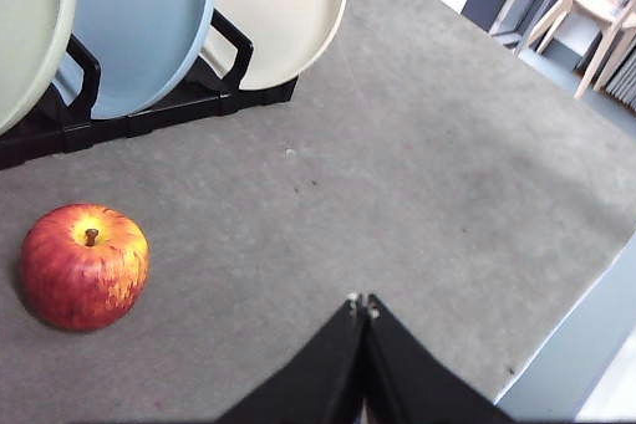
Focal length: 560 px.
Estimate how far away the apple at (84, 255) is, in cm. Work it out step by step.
True size: about 7.9 cm
Edge pixels: (79, 330), (88, 204)
Apparent size = sqrt((88 - 79)^2 + (330 - 204)^2) = 126 px
Distance from the camera = focal length * true size / apparent size = 560 * 7.9 / 126 = 35.1 cm
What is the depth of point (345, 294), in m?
0.470
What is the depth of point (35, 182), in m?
0.438
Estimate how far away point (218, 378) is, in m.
0.378
